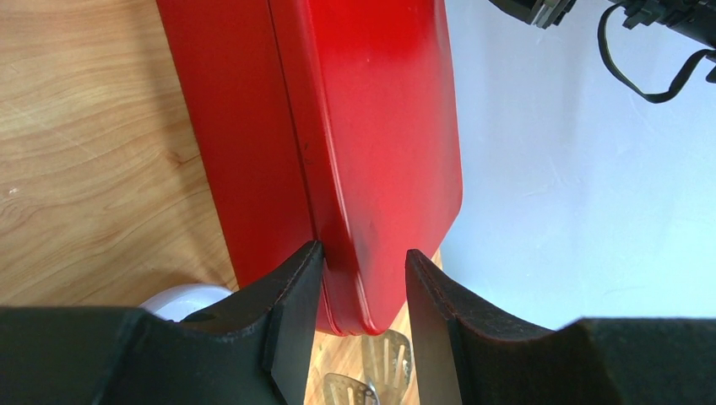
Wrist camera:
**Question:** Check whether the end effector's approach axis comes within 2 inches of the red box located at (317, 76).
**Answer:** Nope

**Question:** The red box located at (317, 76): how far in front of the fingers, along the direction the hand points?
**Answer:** 32 millimeters ahead.

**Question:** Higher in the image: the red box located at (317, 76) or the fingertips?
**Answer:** In the image, the red box located at (317, 76) appears higher than the fingertips.

